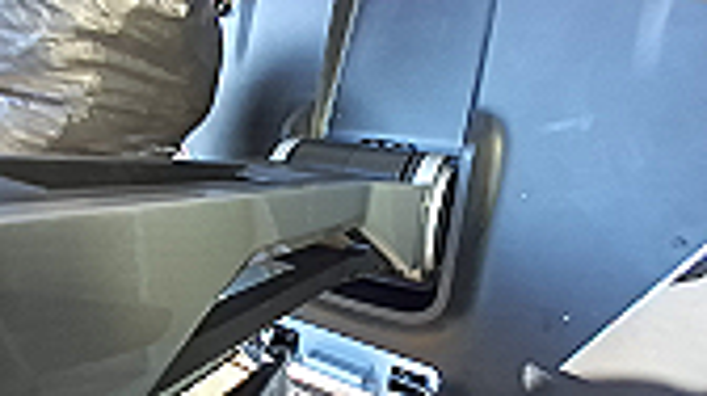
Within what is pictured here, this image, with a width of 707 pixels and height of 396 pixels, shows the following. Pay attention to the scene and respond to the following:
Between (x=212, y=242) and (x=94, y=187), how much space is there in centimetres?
5.1

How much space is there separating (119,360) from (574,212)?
0.372 meters

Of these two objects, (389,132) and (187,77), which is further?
(389,132)

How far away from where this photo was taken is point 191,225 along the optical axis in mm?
121

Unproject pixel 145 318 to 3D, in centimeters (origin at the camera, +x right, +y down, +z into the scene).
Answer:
(-6.0, 3.5, 11.0)

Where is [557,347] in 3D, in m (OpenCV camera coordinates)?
(0.192, 0.140, 0.354)

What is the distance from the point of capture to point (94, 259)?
9.7 centimetres

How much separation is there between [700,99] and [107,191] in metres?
0.441

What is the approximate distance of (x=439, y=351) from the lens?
38.5cm

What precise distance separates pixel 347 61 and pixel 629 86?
0.318m

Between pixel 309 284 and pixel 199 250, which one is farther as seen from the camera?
pixel 309 284

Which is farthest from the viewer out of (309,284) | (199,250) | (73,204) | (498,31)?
(498,31)

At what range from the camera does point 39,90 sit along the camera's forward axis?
10.90 inches

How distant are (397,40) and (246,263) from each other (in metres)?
0.424

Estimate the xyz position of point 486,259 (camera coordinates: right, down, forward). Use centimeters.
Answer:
(13.1, 6.0, 37.1)

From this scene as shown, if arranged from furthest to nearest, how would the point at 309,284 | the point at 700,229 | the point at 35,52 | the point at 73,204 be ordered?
the point at 700,229, the point at 35,52, the point at 309,284, the point at 73,204

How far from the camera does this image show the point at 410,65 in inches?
18.86

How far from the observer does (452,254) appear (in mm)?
356

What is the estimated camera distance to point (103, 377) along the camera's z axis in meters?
0.100

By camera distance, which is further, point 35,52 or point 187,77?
point 187,77

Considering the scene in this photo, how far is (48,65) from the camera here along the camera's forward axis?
27.1 centimetres

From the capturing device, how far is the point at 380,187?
0.267 m

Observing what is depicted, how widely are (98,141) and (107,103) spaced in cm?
3.7
